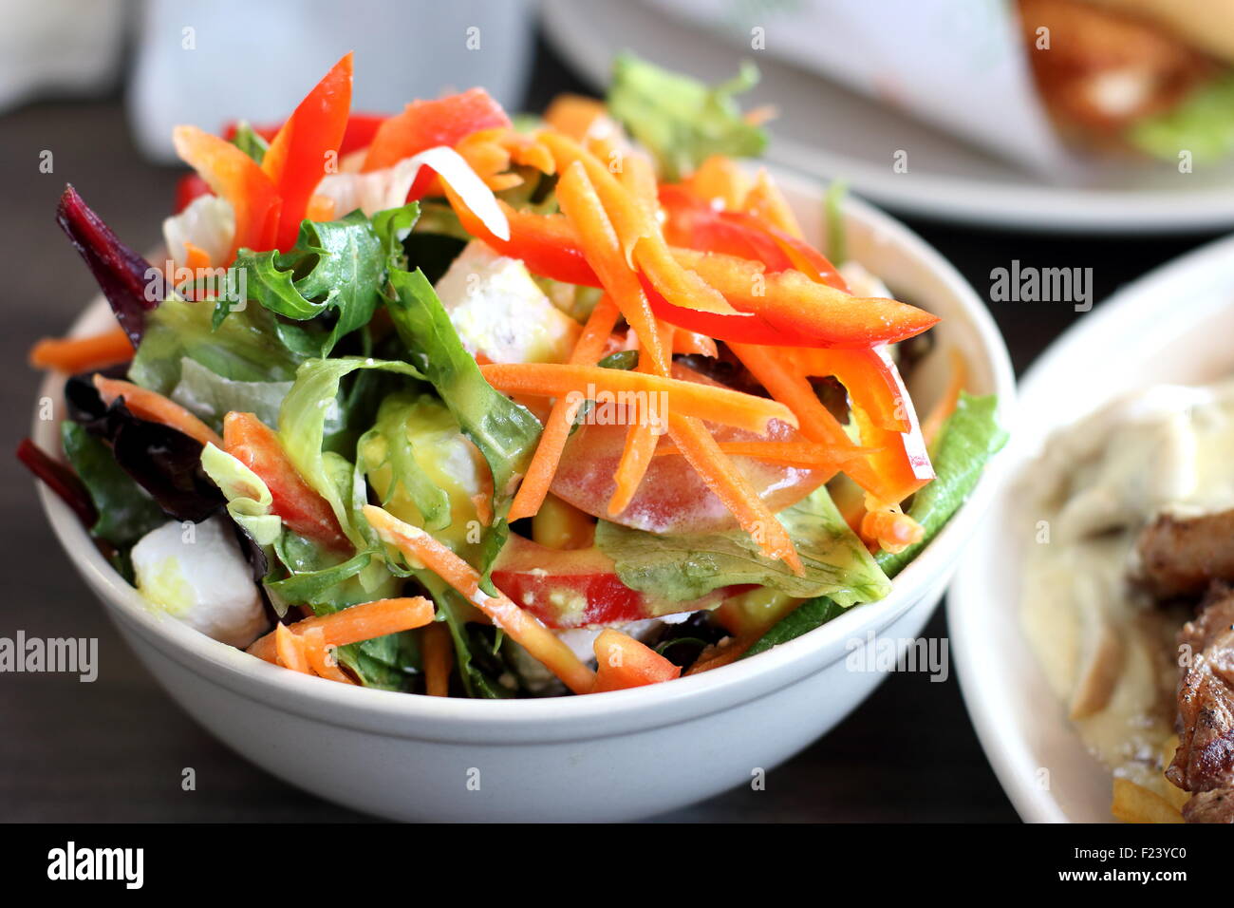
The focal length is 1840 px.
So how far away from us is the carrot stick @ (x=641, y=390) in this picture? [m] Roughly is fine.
0.28 m.
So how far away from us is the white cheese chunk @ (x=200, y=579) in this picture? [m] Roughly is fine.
0.29 m.
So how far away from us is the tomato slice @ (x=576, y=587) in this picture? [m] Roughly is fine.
0.29 m.
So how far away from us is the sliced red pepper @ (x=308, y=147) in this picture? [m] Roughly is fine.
0.30 m.
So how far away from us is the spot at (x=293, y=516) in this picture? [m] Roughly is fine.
0.29 m.
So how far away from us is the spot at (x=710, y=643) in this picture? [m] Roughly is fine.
0.30 m.
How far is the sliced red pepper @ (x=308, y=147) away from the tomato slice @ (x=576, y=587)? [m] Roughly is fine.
0.09 m.
